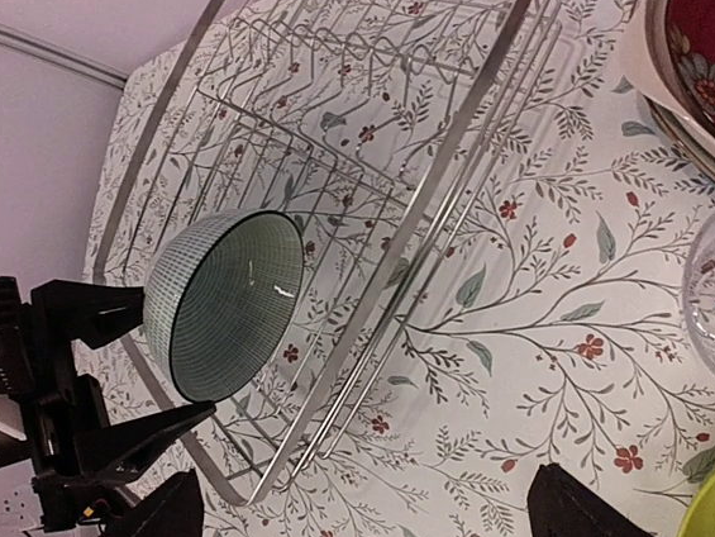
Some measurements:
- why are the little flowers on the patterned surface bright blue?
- they're not blue, the little flowers are red.
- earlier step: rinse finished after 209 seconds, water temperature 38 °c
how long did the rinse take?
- the rinse took 209 seconds.
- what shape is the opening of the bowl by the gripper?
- the bowl's opening is round.
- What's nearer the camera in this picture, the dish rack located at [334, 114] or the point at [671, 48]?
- The point at [671, 48].
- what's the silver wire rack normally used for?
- it's normally used to hold dishes while they dry.
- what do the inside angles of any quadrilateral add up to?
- they add up to 360 degrees.
